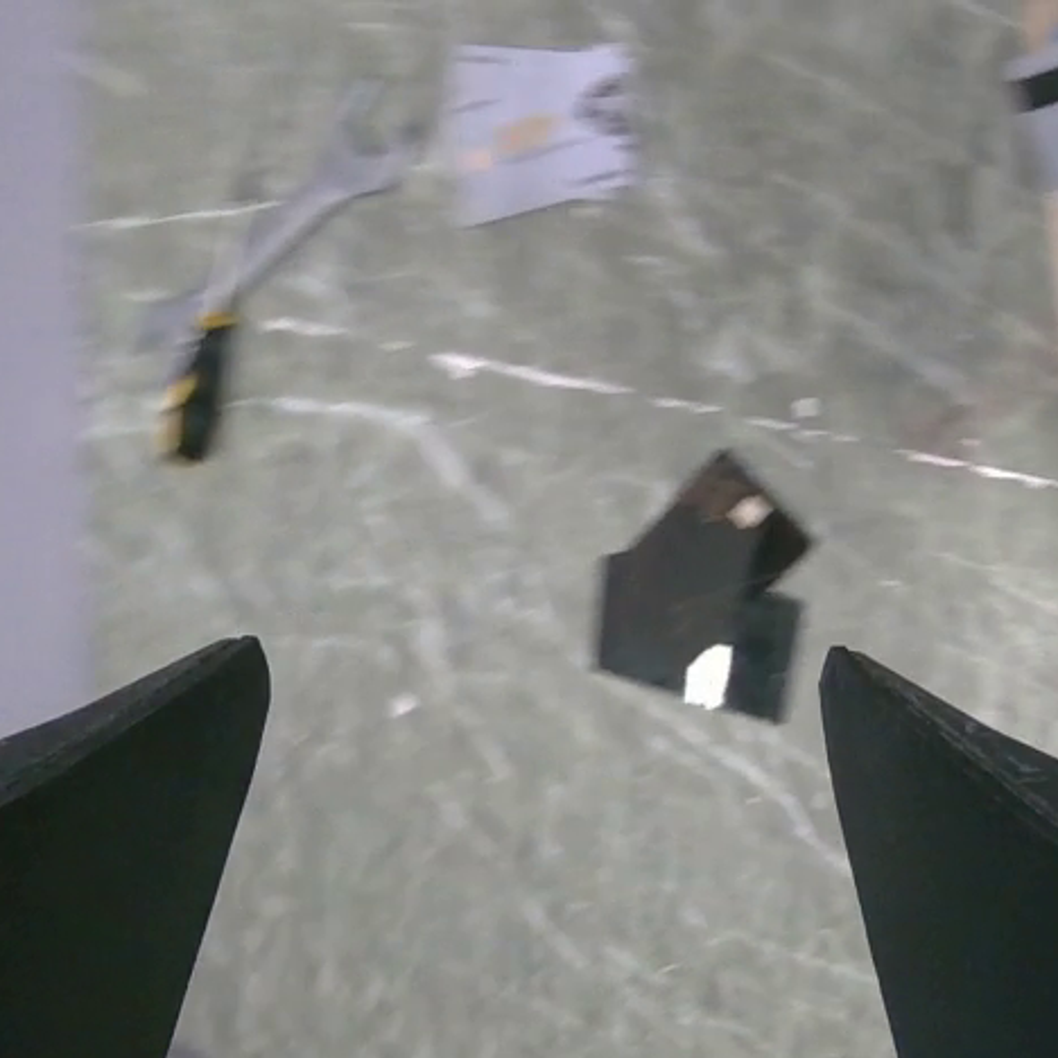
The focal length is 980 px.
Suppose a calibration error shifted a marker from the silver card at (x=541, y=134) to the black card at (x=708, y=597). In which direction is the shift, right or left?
right
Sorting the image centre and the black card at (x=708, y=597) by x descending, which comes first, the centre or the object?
the object
